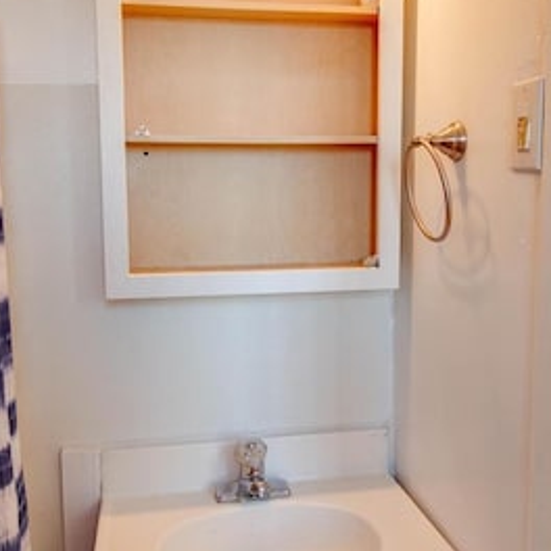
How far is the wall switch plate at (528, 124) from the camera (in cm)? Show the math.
Edge pixels: (529, 78), (526, 171)
True size ≈ 12.9 cm
Apparent size = √((529 - 526)² + (171 - 78)²) = 93 px
Focal length ≈ 620 px
Distance from the camera = focal length · true size / apparent size = 620 · 12.9 / 93 = 86.0 cm
